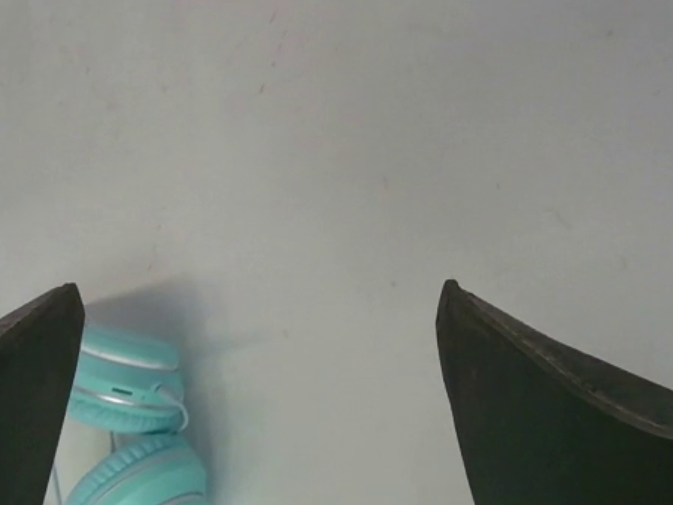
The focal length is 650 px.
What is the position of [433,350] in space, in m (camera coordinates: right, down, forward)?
(0.055, 0.057, 0.385)

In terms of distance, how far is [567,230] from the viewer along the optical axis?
383 mm

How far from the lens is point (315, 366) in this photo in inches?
15.84

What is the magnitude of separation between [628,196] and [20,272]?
1.433ft

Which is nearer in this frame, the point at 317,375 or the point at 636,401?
the point at 636,401

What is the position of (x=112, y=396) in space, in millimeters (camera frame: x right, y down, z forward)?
(-127, 81, 353)

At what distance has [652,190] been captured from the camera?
0.375 meters

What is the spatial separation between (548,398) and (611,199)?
313mm

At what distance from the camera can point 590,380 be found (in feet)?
0.317

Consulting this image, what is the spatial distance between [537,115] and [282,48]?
7.49 inches

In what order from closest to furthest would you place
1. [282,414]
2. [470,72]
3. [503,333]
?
[503,333], [282,414], [470,72]

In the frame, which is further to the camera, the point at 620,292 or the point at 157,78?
the point at 157,78

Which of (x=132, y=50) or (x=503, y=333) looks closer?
(x=503, y=333)

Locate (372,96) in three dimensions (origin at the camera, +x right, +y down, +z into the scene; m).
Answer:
(0.023, -0.107, 0.443)

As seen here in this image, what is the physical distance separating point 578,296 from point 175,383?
0.772 ft

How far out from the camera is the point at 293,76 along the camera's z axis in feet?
1.531

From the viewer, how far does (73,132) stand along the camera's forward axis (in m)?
0.518

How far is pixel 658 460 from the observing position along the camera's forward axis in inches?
2.85

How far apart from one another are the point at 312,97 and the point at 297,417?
0.219m

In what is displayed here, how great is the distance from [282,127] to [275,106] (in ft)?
0.062

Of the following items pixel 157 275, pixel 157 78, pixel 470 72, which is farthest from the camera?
pixel 157 78

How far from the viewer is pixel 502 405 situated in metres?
0.115

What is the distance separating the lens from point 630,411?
3.33 inches
